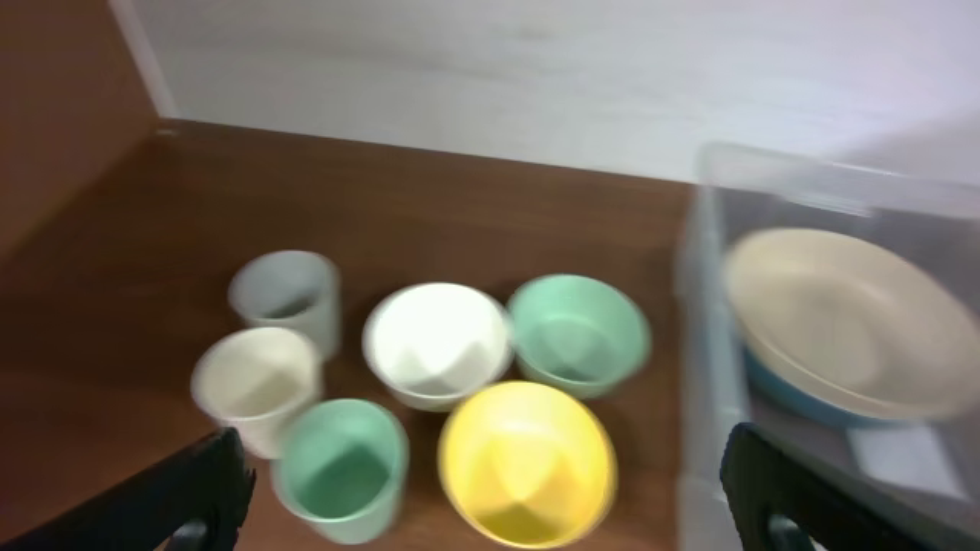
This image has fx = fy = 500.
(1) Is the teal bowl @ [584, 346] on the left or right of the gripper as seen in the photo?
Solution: right
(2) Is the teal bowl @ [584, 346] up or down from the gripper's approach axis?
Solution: down
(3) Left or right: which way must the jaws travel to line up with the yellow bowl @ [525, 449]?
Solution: right
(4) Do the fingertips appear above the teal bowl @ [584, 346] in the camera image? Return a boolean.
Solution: false
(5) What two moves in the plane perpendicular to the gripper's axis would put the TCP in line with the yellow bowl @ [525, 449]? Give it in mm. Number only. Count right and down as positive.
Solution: 27, 223
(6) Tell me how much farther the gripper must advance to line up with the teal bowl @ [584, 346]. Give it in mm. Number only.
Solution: 323
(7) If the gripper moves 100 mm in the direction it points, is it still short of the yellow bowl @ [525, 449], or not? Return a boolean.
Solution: true
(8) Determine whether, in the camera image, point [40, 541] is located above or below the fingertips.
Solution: below
